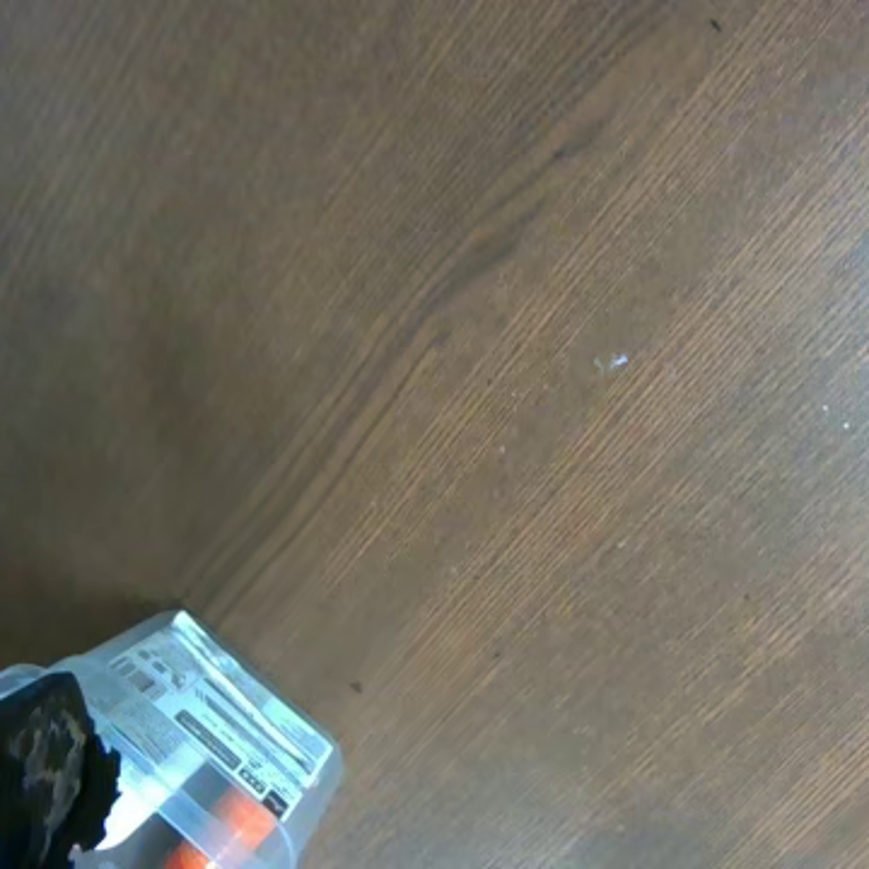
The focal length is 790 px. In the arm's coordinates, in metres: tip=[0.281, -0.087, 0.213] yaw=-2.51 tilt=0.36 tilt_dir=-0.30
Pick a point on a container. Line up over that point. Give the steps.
Container: pixel (228, 759)
Spot straight below the gripper: (591, 442)
Offset right in the picture: about -0.128 m
Offset up in the picture: about -0.118 m
Picture right, in the arm's axes = (cos(yaw), sin(yaw)) = (cos(-2.51), sin(-2.51)) = (-0.807, -0.590)
Picture up, in the arm's axes = (-sin(yaw), cos(yaw)) = (0.590, -0.807)
Move = offset right * picture right + offset up * picture up = -0.128 * (-0.807, -0.590) + (-0.118) * (0.590, -0.807) = (0.034, 0.171) m
Goal = tip + move = (0.281, -0.087) + (0.034, 0.171) = (0.315, 0.084) m
Length of the move = sqrt(0.034^2 + 0.171^2) = 0.174 m
Lined up to begin with (within 0.02 m)? 0.174 >= 0.02, so no
